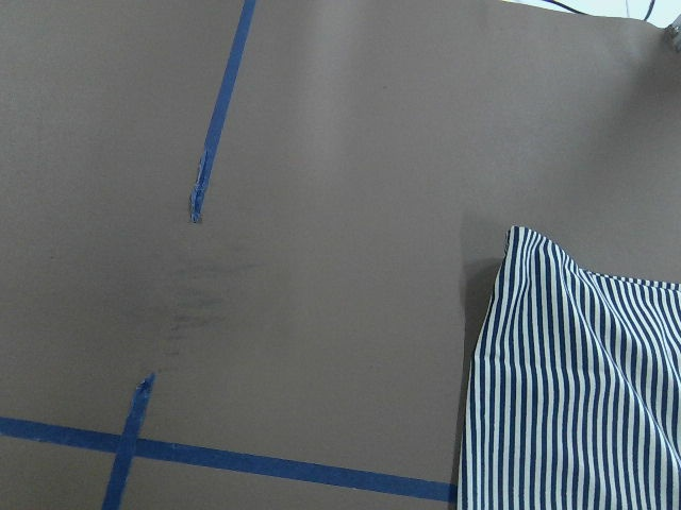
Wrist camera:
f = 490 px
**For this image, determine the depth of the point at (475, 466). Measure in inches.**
11.7 in

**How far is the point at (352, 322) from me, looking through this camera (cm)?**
32.2 cm

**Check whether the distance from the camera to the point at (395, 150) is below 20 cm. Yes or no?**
no

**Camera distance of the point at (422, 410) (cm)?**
30.6 cm

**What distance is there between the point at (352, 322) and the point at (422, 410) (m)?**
0.070 m

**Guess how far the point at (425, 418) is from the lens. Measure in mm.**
305 mm

